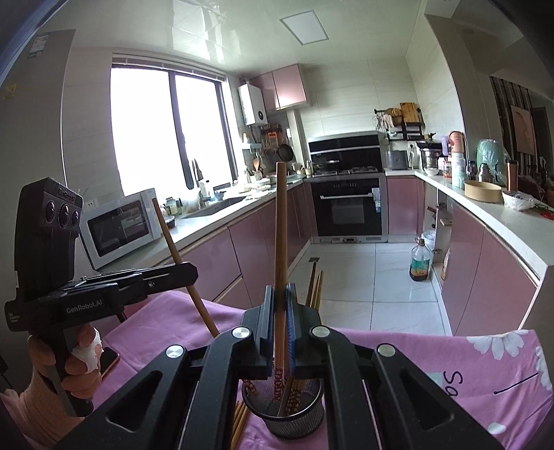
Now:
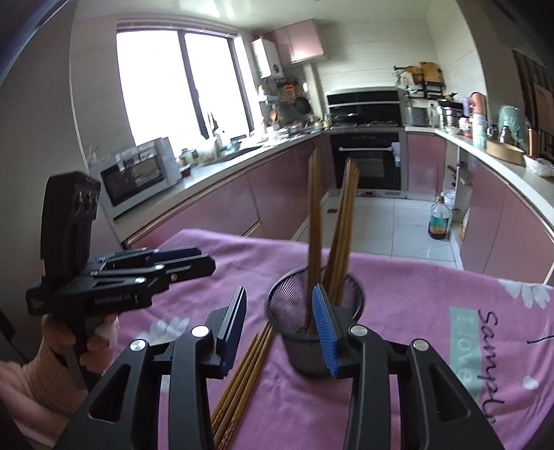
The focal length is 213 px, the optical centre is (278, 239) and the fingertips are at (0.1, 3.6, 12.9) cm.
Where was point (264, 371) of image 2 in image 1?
[245, 432]
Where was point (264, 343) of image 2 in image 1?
[243, 412]
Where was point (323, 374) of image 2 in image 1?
[298, 435]
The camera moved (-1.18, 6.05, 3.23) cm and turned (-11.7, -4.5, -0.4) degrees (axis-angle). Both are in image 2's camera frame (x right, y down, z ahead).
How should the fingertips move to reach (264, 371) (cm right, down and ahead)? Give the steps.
Match in image 1: (245, 432)
Lens distortion: too large to triangulate
Depth ≈ 21.5 cm
Right of the camera ≈ -1.6 cm
Down from the camera ≈ 15.5 cm
Offset = (right, down, depth) − fingertips = (-1.6, 15.5, 21.5) − (0.1, 3.6, 12.9) = (-1.7, 11.9, 8.6) cm
Between the fingers? no
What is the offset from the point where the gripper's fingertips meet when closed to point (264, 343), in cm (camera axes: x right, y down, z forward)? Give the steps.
Match in image 1: (243, 412)
Lens distortion: too large to triangulate
Depth ≈ 24.8 cm
Right of the camera ≈ -1.7 cm
Down from the camera ≈ 13.2 cm
Offset = (right, down, depth) − fingertips = (-1.7, 13.2, 24.8) − (0.1, 3.6, 12.9) = (-1.8, 9.6, 11.9) cm
Between the fingers? no
